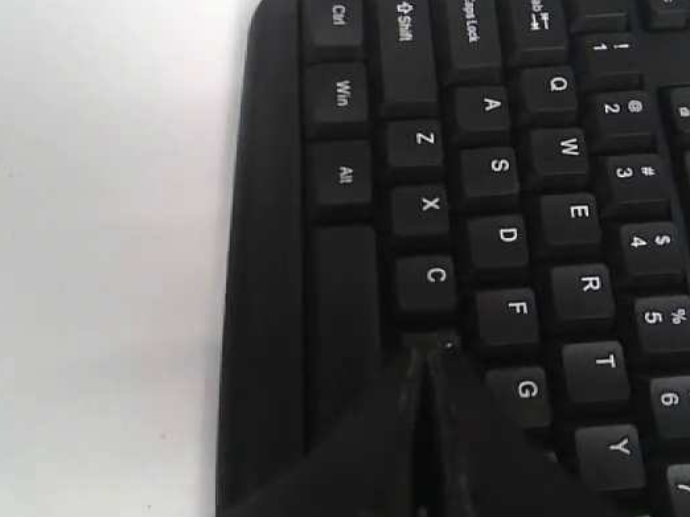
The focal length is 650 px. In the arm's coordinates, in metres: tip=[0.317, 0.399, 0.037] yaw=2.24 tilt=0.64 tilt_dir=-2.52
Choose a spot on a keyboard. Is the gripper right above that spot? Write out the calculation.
Keyboard: pixel (509, 165)
Going straight down, the gripper lands at: (415, 430)
Gap right in the picture ~ 0.024 m
Gap up in the picture ~ 0.068 m
Picture right, in the arm's axes = (cos(yaw), sin(yaw)) = (cos(2.24), sin(2.24)) = (-0.620, 0.784)
Picture up, in the arm's axes = (-sin(yaw), cos(yaw)) = (-0.784, -0.620)
Move = gap right * picture right + gap up * picture up = 0.024 * (-0.620, 0.784) + 0.068 * (-0.784, -0.620) = (-0.068, -0.023) m
Goal = tip + move = (0.317, 0.399) + (-0.068, -0.023) = (0.249, 0.376) m
Length of the move = sqrt((-0.068)**2 + (-0.023)**2) = 0.072 m
Lined up (within 0.02 m)? 0.072 >= 0.02, so no
